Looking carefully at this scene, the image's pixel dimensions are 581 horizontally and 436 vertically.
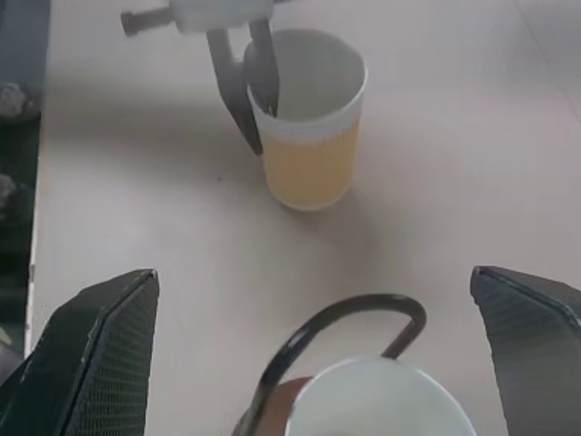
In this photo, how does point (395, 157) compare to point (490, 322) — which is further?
point (395, 157)

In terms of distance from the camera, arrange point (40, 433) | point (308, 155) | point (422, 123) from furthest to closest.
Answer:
point (422, 123) → point (308, 155) → point (40, 433)

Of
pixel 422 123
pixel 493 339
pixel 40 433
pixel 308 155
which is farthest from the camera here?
pixel 422 123

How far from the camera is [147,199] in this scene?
37.5cm

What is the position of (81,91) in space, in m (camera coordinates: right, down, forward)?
(-0.147, -0.089, 0.415)

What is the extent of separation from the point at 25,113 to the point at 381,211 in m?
1.126

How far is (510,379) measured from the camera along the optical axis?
0.301ft

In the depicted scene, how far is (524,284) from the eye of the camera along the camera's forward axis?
9.1cm

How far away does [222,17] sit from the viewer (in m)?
0.247

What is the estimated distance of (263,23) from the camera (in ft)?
0.939

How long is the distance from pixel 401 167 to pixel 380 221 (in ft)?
0.154

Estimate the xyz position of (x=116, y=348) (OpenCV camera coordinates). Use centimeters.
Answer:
(-2.3, 1.7, 7.7)

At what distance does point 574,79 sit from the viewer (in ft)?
1.590

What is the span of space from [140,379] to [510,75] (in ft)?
1.487

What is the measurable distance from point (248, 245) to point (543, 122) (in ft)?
0.809

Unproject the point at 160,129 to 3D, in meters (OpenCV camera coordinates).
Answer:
(-0.089, -0.060, 0.406)

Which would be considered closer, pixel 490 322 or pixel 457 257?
pixel 490 322

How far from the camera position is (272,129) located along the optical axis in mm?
319

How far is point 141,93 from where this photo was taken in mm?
421

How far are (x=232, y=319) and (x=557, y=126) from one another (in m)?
0.286

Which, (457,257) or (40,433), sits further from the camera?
(457,257)

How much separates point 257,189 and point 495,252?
0.510 feet

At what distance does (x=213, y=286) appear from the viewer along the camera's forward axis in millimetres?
347
